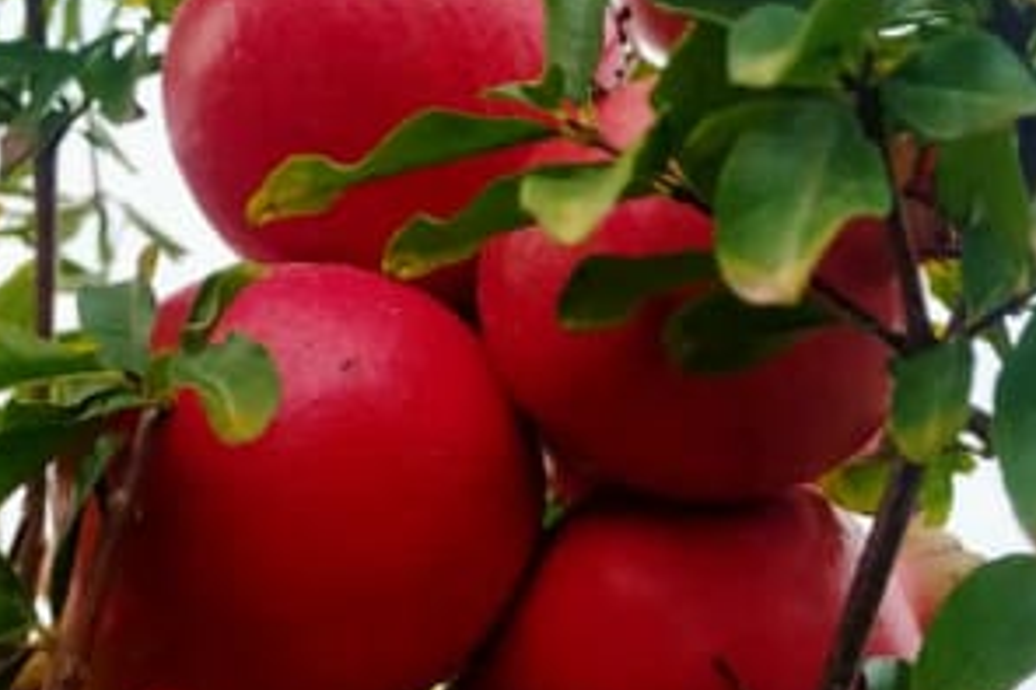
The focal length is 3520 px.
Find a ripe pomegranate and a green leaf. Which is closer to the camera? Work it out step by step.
Ripe pomegranate: pixel (344, 33), depth ≈ 67.9 cm
Green leaf: pixel (390, 159), depth ≈ 61.4 cm
Depths: 61.4 < 67.9
Closer: green leaf
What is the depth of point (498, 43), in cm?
68.4
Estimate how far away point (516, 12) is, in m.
0.687
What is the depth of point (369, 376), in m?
0.634
